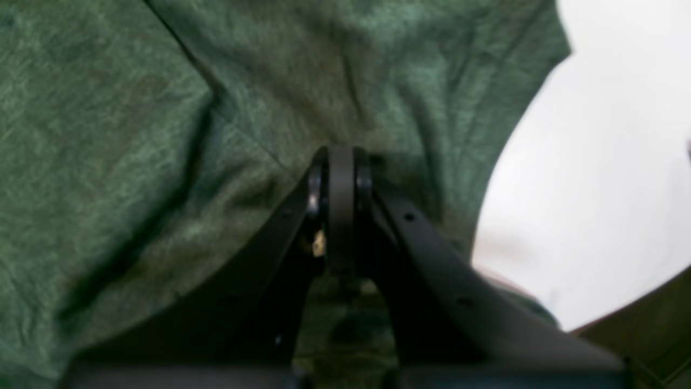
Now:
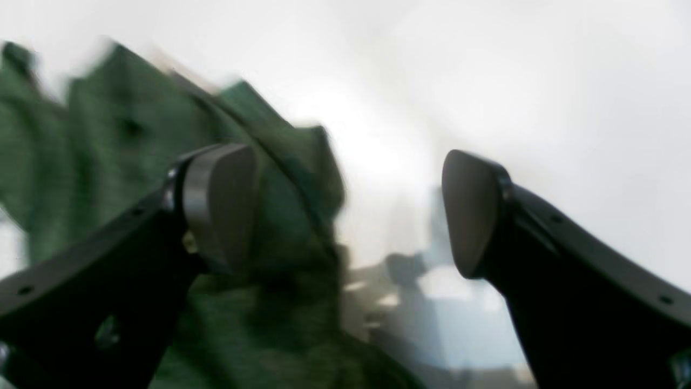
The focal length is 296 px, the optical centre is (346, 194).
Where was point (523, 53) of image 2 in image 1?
out of view
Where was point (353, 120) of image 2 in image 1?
out of view
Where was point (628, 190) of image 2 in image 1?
out of view
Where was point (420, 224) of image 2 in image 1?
out of view
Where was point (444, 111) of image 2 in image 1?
out of view
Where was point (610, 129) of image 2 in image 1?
out of view
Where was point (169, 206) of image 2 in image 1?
on the gripper
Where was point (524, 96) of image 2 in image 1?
out of view
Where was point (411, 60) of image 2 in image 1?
out of view
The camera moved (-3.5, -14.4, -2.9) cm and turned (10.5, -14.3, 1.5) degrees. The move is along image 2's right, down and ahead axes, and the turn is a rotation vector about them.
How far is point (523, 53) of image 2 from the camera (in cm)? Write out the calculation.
In image 1: out of view, so can't triangulate
Depth by eye: about 14.4 cm
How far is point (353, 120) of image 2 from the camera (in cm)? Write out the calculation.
In image 1: out of view, so can't triangulate
Depth by eye: about 15.6 cm
